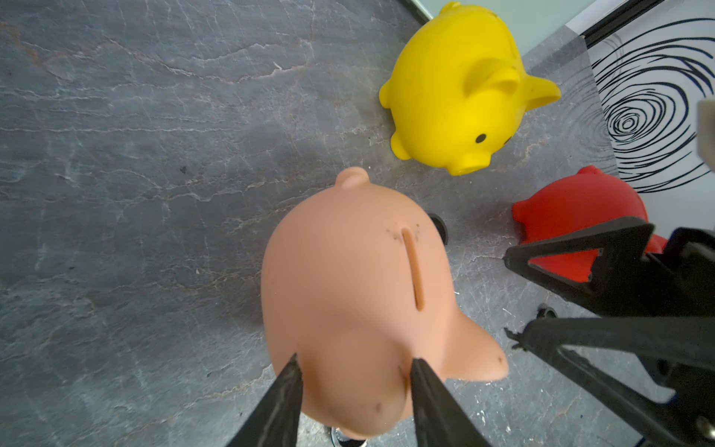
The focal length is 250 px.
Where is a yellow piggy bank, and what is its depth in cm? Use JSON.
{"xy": [458, 94], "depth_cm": 17.2}
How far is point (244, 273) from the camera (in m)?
0.17
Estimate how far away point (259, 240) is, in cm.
17.4
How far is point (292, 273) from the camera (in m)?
0.10
